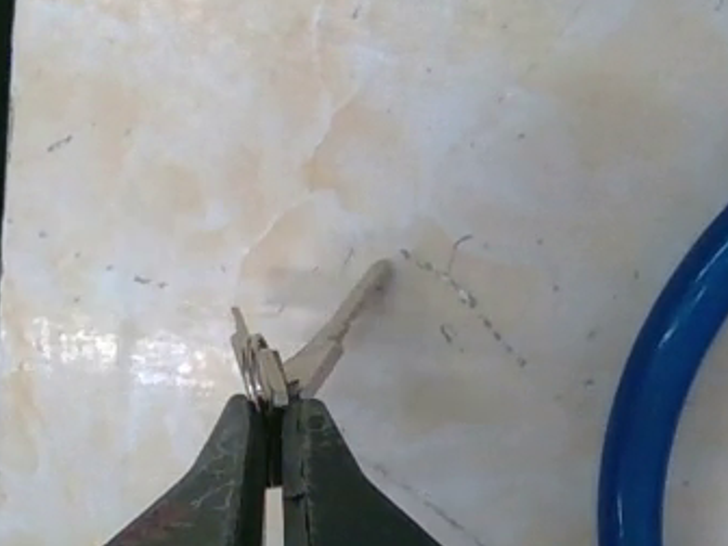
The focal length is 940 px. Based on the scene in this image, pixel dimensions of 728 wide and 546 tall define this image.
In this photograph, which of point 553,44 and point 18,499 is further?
point 18,499

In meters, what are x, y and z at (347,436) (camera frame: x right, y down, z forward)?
(-0.004, 0.033, 0.189)

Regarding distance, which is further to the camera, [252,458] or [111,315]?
[111,315]

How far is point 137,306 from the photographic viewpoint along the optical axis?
0.622ft

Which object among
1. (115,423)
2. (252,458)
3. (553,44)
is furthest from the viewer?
(115,423)

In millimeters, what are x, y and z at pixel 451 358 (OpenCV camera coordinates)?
(17, 17, 184)

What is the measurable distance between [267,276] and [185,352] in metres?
0.02

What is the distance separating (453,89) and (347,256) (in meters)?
0.04

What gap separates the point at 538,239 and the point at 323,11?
58 millimetres

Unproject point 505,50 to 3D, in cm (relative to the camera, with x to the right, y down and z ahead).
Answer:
(2.6, -4.0, 17.3)

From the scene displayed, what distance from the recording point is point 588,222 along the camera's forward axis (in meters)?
0.18

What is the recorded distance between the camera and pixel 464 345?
18.4 centimetres

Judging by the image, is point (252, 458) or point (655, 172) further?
point (655, 172)

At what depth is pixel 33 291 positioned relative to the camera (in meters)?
0.19

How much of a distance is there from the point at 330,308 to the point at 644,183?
63mm

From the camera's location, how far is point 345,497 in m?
0.10

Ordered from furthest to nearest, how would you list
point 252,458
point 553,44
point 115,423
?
point 115,423 > point 553,44 > point 252,458

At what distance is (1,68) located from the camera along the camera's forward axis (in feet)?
0.60

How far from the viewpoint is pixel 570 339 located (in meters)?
0.18

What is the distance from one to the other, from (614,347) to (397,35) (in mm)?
71

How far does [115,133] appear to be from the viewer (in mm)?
184

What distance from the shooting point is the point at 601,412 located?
0.18 metres
